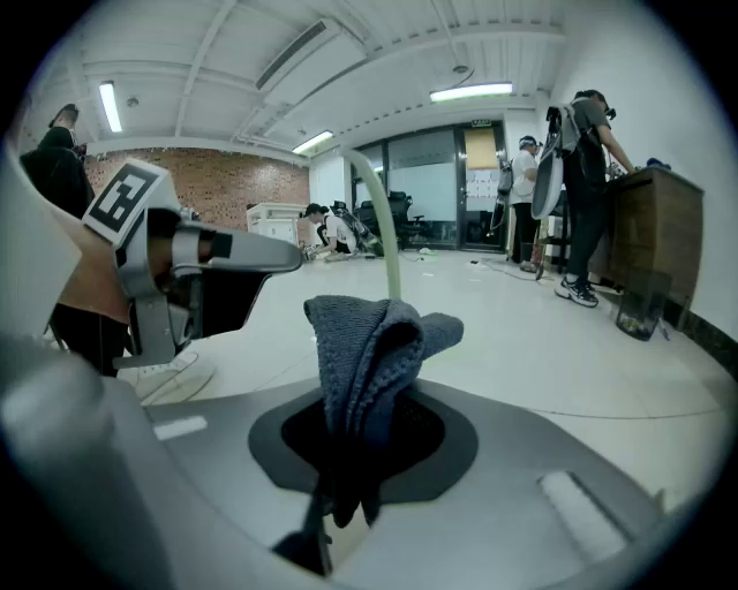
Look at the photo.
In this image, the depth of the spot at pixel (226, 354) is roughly 0.4m.
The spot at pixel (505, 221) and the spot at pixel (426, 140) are 2.3m apart.
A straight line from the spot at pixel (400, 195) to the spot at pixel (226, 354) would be 3.2m long.
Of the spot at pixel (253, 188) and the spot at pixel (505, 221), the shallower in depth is the spot at pixel (505, 221).
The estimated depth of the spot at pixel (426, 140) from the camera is 2.9m.
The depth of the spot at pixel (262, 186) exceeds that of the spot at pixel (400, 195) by 0.5m.
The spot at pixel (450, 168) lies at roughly 2.9m from the camera.
